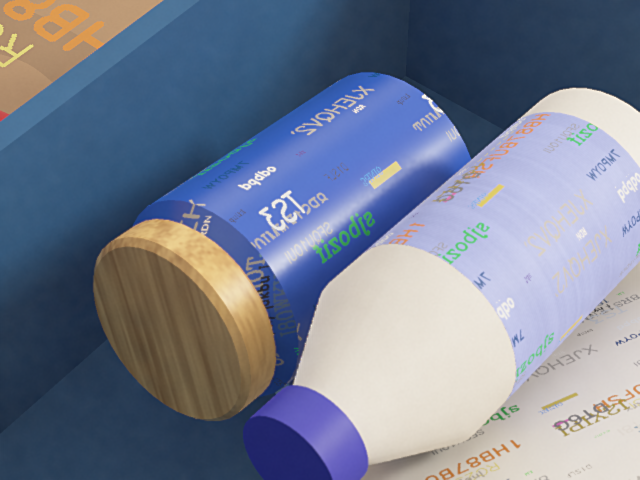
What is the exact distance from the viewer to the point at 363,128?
470 millimetres

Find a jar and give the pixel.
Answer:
(267,242)

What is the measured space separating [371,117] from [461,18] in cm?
12.3

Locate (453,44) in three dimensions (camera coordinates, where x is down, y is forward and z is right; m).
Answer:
(-0.076, 0.595, 0.052)

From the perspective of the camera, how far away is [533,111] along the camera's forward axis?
0.450 metres

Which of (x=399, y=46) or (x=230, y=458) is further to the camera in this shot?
(x=399, y=46)

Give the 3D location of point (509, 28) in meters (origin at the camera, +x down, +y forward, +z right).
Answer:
(-0.079, 0.568, 0.071)

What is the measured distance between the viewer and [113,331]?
0.458 m

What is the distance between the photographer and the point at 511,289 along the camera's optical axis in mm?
393

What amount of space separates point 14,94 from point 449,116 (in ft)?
0.584

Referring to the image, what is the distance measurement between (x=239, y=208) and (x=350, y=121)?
0.056 meters

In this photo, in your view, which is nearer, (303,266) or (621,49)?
(303,266)

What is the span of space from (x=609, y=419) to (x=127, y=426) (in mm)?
182

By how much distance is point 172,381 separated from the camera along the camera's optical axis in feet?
1.480

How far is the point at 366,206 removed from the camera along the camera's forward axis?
455 millimetres

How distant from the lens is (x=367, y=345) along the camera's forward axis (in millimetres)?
380

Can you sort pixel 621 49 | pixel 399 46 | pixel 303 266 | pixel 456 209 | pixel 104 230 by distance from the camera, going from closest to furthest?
pixel 456 209 < pixel 303 266 < pixel 104 230 < pixel 621 49 < pixel 399 46

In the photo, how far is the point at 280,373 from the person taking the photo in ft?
1.460
